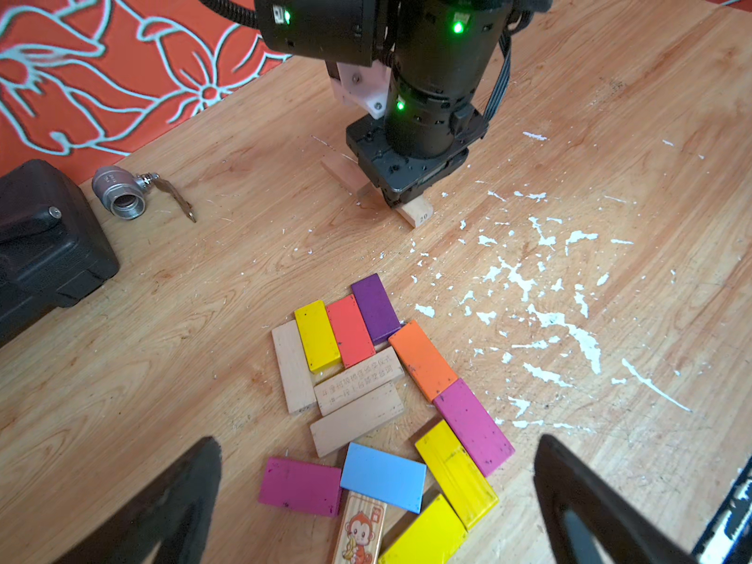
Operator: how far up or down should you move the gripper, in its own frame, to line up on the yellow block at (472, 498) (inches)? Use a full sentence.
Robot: The gripper's vertical error to the yellow block at (472, 498), expressed in its own frame, is 5.6 in down.
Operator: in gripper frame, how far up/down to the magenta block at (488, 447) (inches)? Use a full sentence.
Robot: The TCP, moving up or down in the gripper's frame to center on the magenta block at (488, 447), needs to go 4.9 in down.
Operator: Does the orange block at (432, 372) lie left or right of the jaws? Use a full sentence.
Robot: To grasp the orange block at (432, 372), the jaws have to slide right.
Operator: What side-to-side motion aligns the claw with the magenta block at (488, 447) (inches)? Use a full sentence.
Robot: The left/right gap between the gripper fingers and the magenta block at (488, 447) measures 3.2 in to the right.
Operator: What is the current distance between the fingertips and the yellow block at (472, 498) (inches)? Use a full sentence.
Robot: Distance from the claw tips to the yellow block at (472, 498) is estimated at 6.7 in.
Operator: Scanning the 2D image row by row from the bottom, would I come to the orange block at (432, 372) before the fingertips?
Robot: No.
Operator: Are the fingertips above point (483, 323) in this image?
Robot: No.
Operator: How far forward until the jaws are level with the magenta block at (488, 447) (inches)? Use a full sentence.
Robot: Ignoring sideways offset, the magenta block at (488, 447) is ahead of the fingertips along the approach axis by 3.6 in.
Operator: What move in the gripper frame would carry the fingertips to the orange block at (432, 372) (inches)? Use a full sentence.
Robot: In the end effector's own frame, reaching the orange block at (432, 372) takes a move of 1.8 in to the right, 3.9 in down and 5.4 in forward.
